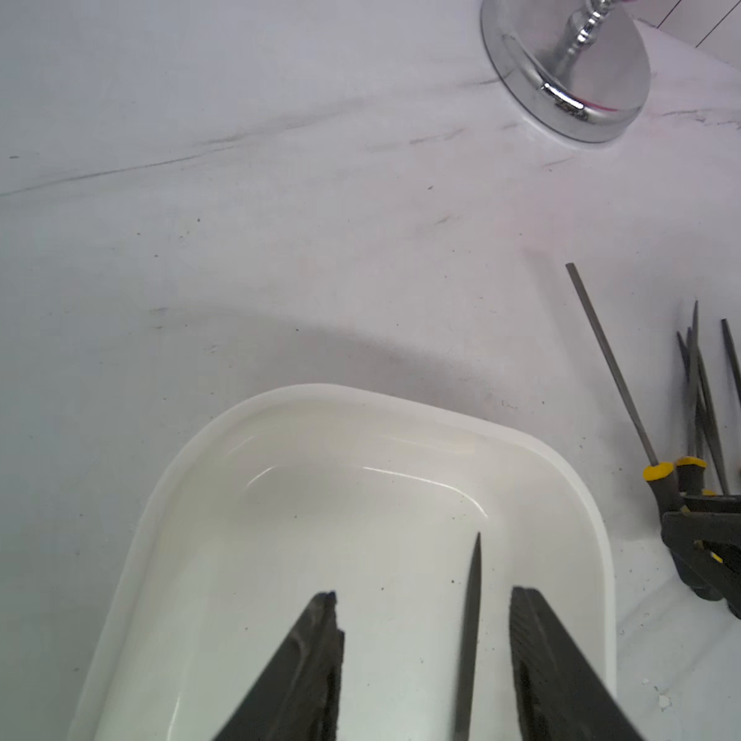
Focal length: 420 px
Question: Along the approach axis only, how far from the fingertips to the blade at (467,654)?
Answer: About 5.7 cm.

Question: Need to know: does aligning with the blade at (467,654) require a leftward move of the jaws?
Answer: no

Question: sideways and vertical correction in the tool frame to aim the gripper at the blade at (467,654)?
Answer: Right by 2.6 cm; down by 11.4 cm.

